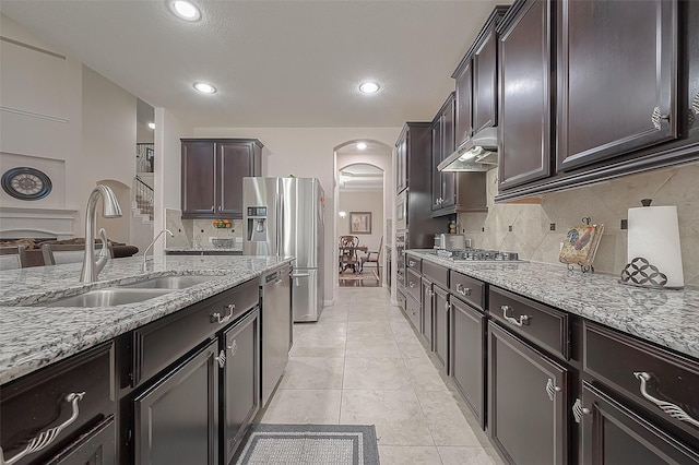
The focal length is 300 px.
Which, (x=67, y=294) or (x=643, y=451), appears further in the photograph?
(x=67, y=294)

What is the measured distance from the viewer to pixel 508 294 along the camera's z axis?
50.3 inches

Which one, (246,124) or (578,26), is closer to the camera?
(578,26)

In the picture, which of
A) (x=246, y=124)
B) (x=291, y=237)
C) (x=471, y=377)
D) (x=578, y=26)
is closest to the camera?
(x=578, y=26)

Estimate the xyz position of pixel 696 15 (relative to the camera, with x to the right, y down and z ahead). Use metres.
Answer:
(0.92, -0.57, 0.80)

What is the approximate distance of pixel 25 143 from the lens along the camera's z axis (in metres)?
4.74

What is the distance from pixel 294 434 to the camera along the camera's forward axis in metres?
1.66

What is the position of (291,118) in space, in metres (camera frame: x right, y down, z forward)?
(-0.82, -1.60, 4.23)

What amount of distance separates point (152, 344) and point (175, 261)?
1390mm

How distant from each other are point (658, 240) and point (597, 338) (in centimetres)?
58

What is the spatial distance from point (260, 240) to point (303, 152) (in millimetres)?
1633

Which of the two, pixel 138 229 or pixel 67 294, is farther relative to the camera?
pixel 138 229

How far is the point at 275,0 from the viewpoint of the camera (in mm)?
2100

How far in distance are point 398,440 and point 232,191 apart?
147 inches

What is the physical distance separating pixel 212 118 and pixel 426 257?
3.60m

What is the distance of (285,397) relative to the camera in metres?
2.04

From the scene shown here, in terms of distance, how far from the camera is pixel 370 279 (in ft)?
24.4

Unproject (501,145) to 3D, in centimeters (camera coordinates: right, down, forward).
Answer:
(95, -54, 188)

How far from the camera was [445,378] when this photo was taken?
2326 millimetres

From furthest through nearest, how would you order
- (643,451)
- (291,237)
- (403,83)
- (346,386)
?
(291,237) > (403,83) > (346,386) > (643,451)

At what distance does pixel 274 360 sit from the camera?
197cm

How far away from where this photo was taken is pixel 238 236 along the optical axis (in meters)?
4.60

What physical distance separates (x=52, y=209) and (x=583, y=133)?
720 cm
